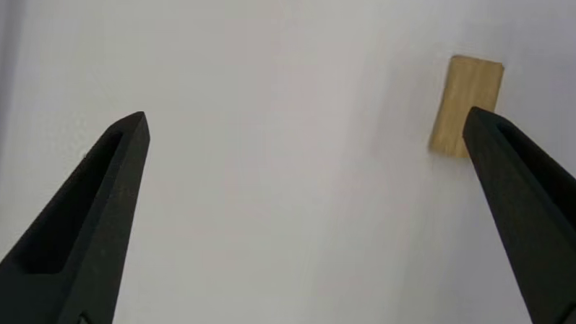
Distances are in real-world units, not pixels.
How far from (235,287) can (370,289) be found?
102mm

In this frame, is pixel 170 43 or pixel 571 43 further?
pixel 170 43

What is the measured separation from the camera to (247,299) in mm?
357

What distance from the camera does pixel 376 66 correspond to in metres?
0.31

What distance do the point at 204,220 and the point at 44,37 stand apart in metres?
0.21

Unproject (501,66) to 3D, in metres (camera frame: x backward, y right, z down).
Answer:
(-0.263, 0.120, -0.054)

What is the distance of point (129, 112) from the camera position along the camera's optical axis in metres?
0.37

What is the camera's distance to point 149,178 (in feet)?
1.22

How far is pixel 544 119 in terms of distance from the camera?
11.44 inches

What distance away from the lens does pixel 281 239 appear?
1.129 ft

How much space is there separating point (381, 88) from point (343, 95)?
0.03 meters

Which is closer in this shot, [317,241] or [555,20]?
[555,20]

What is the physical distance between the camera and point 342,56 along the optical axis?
32.0cm

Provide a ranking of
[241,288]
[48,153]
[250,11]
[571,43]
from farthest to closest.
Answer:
1. [48,153]
2. [241,288]
3. [250,11]
4. [571,43]

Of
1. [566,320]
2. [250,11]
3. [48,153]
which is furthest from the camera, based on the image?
[48,153]

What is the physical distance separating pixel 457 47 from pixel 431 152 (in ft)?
0.23

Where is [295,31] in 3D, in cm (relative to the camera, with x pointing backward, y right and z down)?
(-32.7, 0.5, -9.2)

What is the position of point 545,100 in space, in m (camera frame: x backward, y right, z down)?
(-0.289, 0.159, -0.038)

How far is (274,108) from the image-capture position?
0.34m

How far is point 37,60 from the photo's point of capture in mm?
388

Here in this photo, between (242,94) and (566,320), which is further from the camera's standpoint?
(242,94)

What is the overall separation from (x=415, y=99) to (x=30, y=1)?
327 millimetres

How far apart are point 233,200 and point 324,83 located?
0.362 ft
